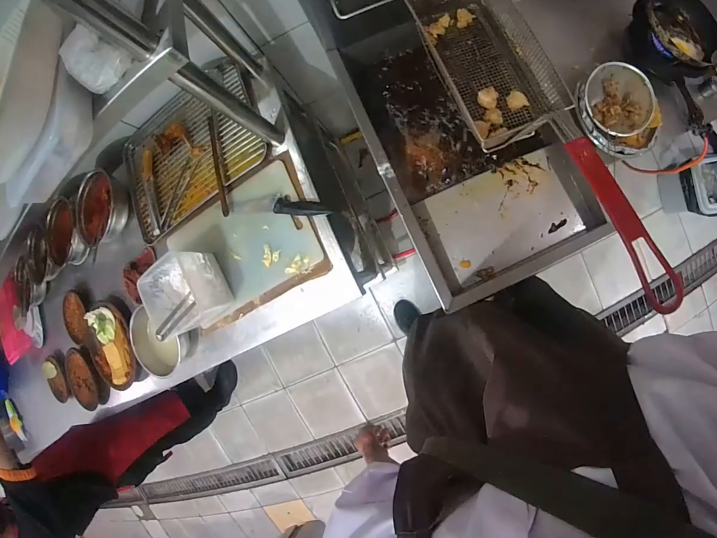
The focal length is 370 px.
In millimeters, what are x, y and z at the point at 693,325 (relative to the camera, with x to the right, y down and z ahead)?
(1686, 318, 1264)

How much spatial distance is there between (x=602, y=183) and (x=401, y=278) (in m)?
1.255

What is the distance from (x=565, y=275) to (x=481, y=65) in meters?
1.103

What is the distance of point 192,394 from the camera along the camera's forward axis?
70.12 inches

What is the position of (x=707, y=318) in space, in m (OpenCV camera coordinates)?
(1.771, 0.287, 1.223)

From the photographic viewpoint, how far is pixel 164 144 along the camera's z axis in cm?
76.8

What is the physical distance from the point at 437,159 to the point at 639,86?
0.582 m

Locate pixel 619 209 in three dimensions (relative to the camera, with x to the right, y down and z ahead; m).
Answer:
(0.280, -0.065, 0.318)

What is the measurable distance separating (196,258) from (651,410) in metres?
0.748

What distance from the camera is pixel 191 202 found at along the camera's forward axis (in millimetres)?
782

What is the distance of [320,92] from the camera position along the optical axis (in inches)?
43.12

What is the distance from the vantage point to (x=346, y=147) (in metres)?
1.465

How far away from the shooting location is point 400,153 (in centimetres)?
79.5

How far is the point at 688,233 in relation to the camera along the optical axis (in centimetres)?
124.0

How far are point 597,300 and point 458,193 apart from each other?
1.046 meters

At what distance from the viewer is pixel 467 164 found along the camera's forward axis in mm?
754

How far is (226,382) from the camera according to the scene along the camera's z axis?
1788 mm
